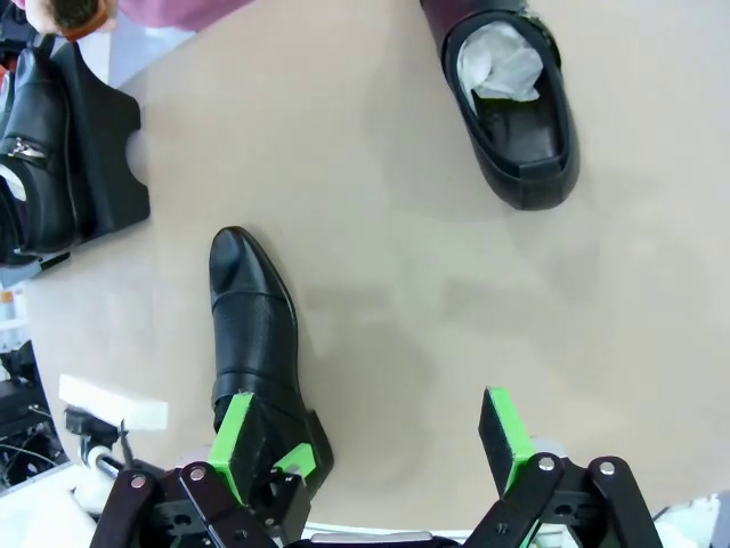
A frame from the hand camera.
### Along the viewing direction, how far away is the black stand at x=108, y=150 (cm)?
roughly 40.1 centimetres

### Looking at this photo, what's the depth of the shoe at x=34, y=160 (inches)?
roughly 13.0 inches

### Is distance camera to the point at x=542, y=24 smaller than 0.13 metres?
no

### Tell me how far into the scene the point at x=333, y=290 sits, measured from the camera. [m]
roughly 0.379 metres

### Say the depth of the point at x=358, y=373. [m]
roughly 0.380 metres

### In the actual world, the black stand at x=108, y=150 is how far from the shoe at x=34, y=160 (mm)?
roughly 94 millimetres

